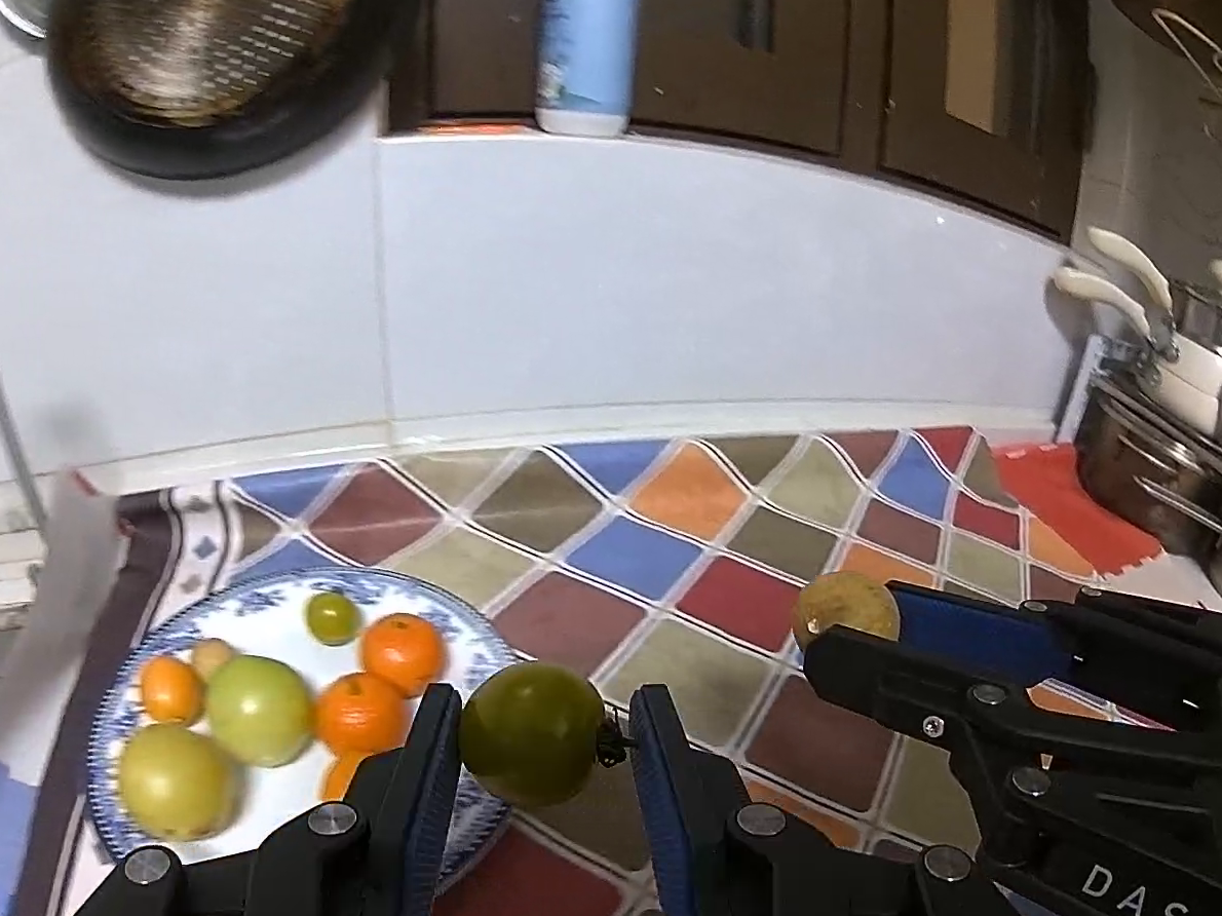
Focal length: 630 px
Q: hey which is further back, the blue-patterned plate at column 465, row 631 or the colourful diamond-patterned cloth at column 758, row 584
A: colourful diamond-patterned cloth
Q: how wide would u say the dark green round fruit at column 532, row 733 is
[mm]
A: 28
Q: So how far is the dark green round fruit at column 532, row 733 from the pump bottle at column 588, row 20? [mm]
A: 388
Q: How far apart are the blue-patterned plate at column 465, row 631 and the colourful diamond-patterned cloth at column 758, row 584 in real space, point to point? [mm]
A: 181
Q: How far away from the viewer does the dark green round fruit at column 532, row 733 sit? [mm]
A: 107
